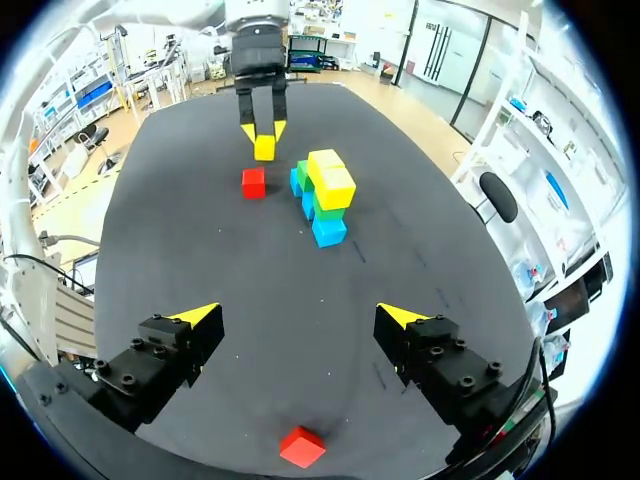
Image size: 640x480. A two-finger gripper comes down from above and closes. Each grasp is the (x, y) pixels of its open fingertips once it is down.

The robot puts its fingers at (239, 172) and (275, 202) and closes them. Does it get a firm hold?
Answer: Yes

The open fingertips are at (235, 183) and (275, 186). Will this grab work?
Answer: Yes

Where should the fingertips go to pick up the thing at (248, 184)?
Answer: [[237, 188], [272, 186]]

